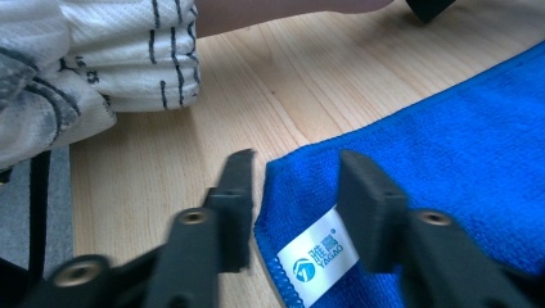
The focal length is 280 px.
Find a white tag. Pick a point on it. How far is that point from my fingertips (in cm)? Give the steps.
Where the fingertips would meet: at (294, 170), depth ≈ 11.2 cm
White tag: at (319, 256), depth ≈ 10.9 cm
Forward = object depth − fingertip depth = 10.9 − 11.2 = -0.3 cm
Right of the fingertips ≈ 1.0 cm
Down from the fingertips ≈ 3.4 cm
Total distance = √(forward² + right² + down²) = √((-0.3)² + 1.0² + 3.4²) = 3.6 cm
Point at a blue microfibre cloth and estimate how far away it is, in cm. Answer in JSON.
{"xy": [456, 146], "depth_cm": 13.1}
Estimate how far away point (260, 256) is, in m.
0.114
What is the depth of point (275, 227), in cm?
12.0
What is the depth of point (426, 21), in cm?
17.3
